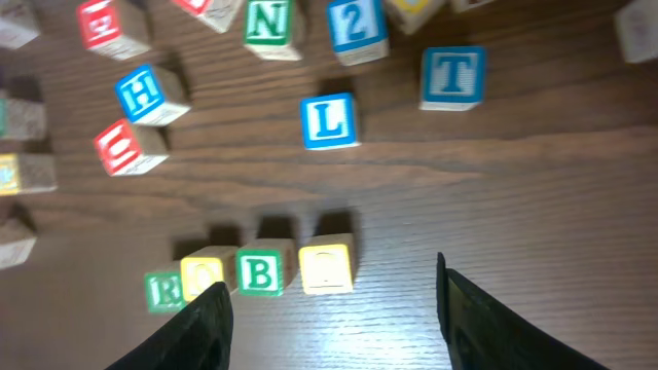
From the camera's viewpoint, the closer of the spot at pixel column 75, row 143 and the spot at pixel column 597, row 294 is the spot at pixel column 597, row 294.
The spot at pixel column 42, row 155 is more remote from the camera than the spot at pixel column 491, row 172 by 2.4 inches.
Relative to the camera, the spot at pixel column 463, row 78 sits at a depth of 7.1 inches.
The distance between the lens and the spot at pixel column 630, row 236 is 7.6 inches.
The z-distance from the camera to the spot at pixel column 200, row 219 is 10.0 inches.
